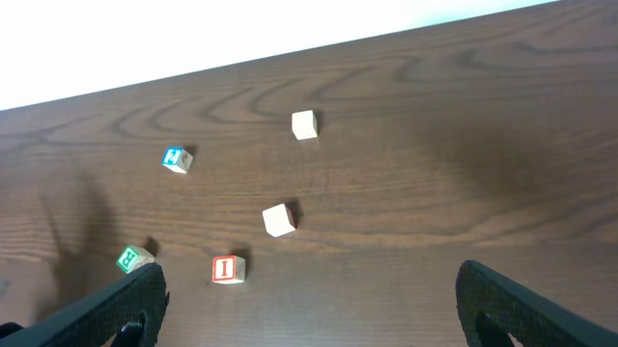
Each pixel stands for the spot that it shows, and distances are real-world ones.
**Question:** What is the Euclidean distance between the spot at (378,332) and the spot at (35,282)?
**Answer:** about 0.533 m

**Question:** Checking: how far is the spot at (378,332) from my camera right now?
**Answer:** about 0.345 m

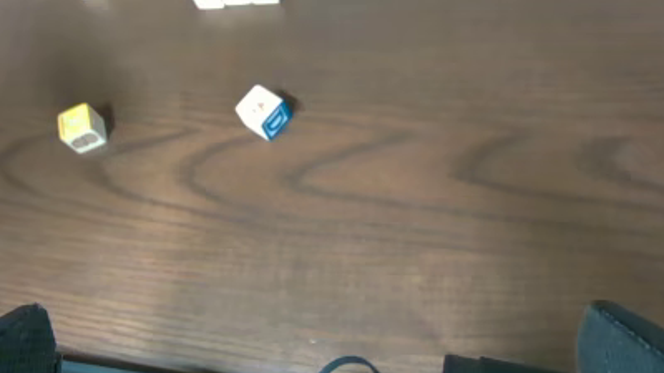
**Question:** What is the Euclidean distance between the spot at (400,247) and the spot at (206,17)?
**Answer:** about 0.315 m

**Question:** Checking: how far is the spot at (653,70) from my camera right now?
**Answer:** about 0.428 m

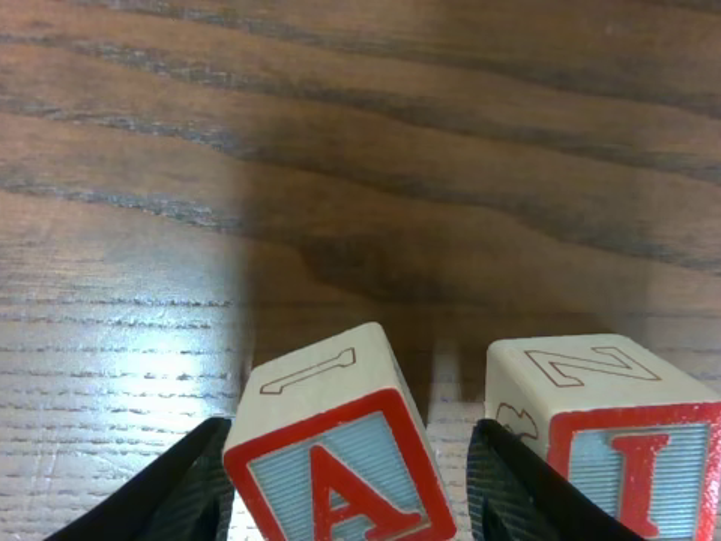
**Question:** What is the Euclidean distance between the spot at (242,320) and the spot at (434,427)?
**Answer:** about 0.048 m

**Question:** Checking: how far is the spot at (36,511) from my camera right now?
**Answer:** about 0.106 m

